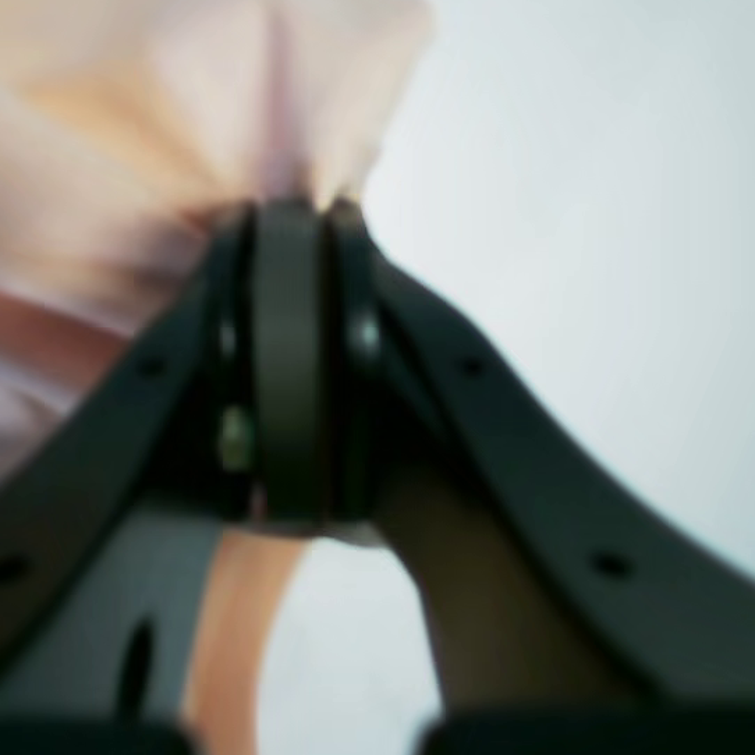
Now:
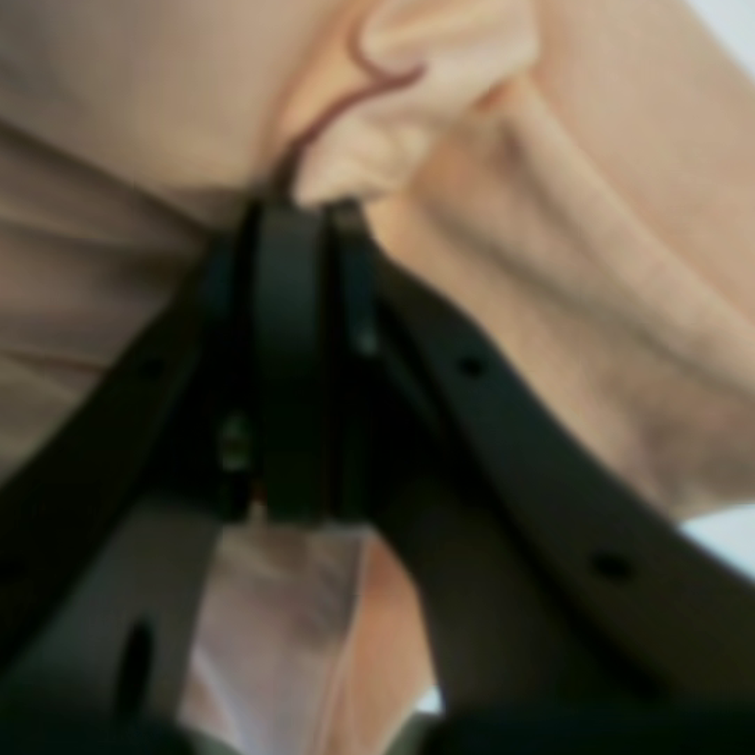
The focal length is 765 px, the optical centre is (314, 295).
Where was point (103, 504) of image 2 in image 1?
on the gripper
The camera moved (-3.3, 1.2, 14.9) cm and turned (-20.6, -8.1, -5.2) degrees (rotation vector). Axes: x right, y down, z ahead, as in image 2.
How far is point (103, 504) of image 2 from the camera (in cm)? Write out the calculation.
Same point in image 1: it moves with the camera, so can't triangulate
Estimated depth: about 6.4 cm
